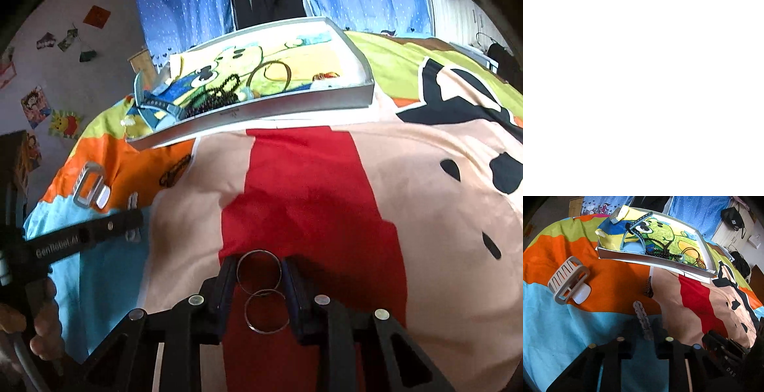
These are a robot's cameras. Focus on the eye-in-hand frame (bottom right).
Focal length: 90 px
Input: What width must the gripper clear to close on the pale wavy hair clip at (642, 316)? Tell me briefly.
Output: Roughly 12 mm.
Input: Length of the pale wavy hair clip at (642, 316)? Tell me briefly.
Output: Around 57 mm long.
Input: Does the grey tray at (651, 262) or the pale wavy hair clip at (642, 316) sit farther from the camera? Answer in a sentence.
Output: My answer is the grey tray.
